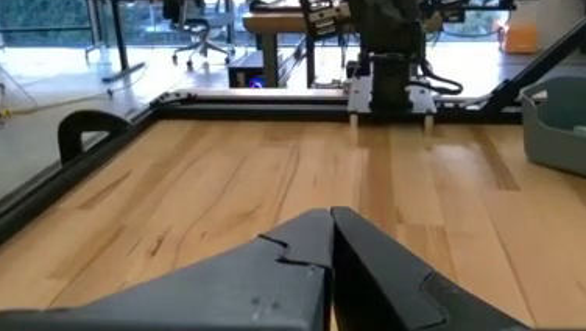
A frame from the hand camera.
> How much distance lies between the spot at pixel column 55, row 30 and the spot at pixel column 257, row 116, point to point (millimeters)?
4280 millimeters
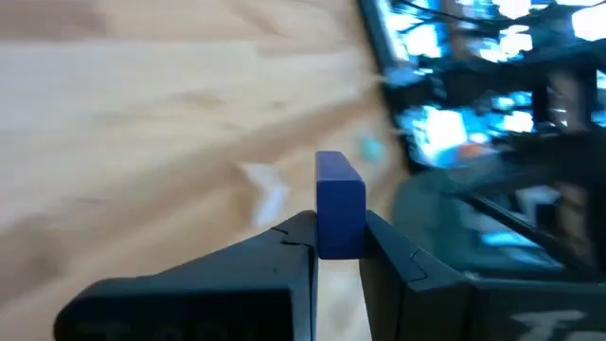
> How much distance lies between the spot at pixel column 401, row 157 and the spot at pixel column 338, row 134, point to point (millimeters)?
228 millimeters
